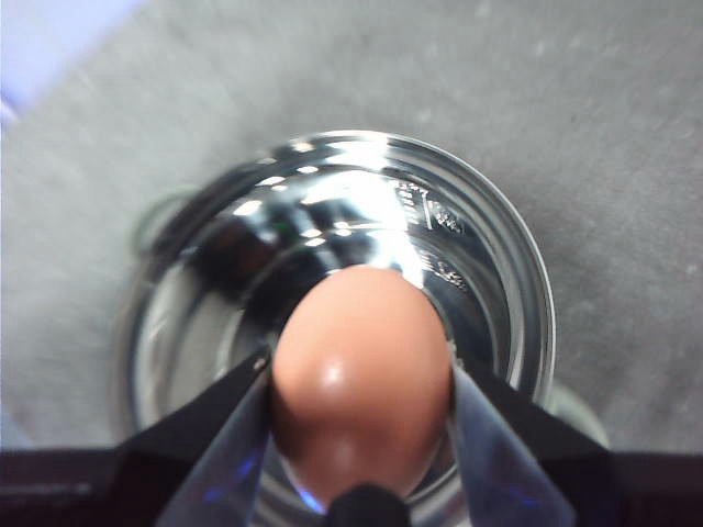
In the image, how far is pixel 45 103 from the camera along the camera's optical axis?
627mm

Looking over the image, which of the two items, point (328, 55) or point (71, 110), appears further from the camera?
point (71, 110)

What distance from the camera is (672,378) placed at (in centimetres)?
33.4

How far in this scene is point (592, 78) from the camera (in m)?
0.440

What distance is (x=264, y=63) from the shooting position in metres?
0.558

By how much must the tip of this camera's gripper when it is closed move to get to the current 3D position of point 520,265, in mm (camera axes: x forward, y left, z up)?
(116, -81, 24)

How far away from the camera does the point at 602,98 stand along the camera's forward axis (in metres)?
0.429

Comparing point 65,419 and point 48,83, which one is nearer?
point 65,419

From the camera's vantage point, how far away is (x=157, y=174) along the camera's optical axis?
52.7 centimetres

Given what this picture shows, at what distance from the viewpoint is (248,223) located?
0.328 m

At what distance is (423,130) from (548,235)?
6.05 inches

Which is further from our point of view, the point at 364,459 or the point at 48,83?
the point at 48,83

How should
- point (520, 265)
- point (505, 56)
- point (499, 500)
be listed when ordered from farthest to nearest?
1. point (505, 56)
2. point (520, 265)
3. point (499, 500)

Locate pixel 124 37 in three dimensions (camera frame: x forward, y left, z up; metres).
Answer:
(0.645, 0.305, 0.291)

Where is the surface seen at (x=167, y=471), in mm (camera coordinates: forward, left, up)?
(69, 27, -29)

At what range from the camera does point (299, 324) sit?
0.375ft

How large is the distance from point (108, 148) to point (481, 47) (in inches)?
16.49

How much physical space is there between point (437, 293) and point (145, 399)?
192 millimetres

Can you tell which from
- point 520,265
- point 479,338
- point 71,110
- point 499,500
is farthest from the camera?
point 71,110

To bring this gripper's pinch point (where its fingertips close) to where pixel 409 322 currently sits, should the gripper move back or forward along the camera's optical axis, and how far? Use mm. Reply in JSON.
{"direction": "back", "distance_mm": 23}

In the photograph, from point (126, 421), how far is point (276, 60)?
1.386 ft

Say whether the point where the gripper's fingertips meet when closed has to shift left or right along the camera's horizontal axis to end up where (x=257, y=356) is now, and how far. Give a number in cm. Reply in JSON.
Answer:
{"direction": "left", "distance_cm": 2.5}

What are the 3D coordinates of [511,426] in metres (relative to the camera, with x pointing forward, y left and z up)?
(0.089, -0.027, -0.029)

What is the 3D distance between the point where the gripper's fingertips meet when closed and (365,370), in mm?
32

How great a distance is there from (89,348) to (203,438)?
435 millimetres

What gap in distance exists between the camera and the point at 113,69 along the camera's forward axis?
62.2 centimetres

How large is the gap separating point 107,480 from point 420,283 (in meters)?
0.304
